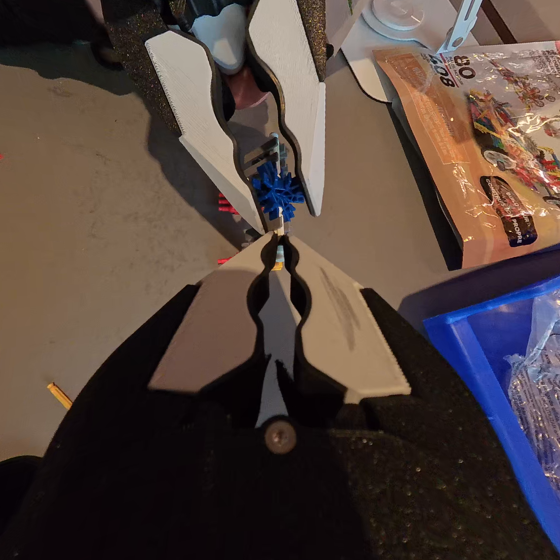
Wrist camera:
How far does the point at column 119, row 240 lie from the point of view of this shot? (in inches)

It's 8.5 in away.

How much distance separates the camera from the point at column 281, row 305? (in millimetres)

218 mm or so.

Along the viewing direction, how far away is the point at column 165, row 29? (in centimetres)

Estimated at 11.3 cm.

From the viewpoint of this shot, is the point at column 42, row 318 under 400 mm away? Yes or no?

yes

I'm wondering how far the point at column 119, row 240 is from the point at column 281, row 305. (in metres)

~0.140 m

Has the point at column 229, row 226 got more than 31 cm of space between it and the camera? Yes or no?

no

